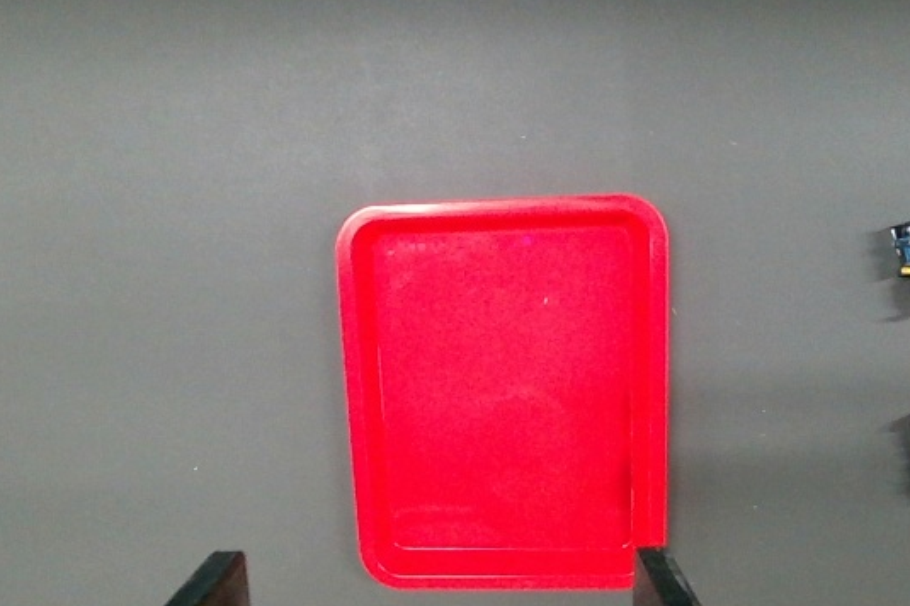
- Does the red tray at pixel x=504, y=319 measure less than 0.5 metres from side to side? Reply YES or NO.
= YES.
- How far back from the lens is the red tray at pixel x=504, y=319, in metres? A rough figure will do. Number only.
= 0.56
